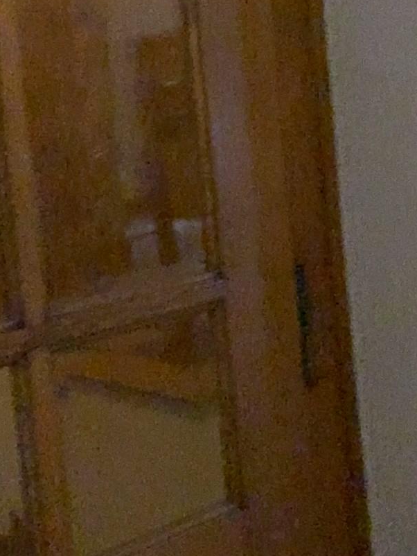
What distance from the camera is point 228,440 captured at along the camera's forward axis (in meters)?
1.83

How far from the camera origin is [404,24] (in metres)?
1.78

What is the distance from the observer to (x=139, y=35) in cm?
299

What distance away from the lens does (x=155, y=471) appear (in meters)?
3.31

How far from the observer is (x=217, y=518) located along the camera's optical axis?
1833 mm

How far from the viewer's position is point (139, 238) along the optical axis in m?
3.13

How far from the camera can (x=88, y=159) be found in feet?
10.6

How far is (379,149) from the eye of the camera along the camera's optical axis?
187cm

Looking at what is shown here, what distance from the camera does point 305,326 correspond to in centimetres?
195

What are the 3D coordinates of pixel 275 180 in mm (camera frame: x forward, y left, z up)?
(1852, -112, 164)
